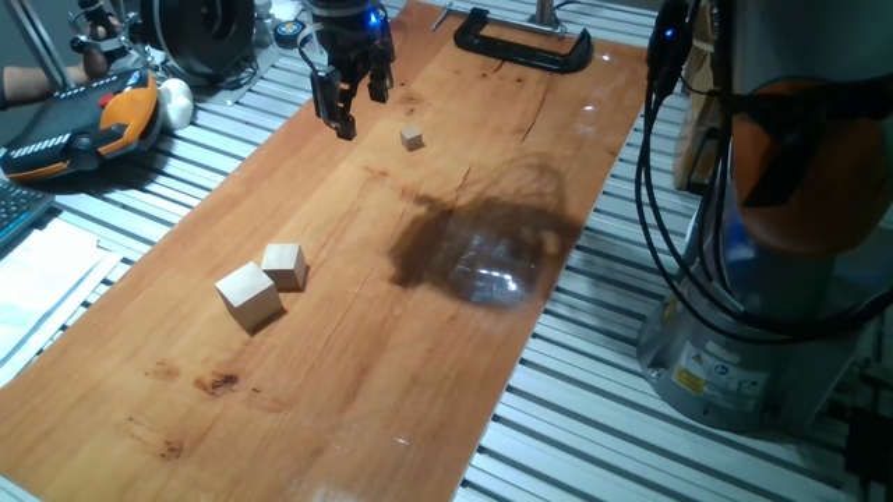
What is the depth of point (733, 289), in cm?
66.8
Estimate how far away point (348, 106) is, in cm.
78.0
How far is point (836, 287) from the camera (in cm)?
65.6
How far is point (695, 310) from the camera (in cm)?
70.4
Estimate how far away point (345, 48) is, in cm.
72.9
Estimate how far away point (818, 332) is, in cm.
66.7
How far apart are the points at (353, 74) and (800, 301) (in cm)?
54.9
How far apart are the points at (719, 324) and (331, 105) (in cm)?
49.6
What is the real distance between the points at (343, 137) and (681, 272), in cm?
43.6
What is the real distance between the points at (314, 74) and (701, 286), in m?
0.49
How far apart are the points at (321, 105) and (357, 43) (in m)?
0.09
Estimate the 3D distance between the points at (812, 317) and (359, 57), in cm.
57.6
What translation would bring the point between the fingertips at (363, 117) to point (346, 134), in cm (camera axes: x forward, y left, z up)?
-3.9, 1.6, -2.9
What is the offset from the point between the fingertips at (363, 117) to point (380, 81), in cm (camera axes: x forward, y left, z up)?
0.1, -2.2, 4.8
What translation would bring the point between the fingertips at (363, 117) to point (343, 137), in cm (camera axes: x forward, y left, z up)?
-4.1, 1.9, -3.3
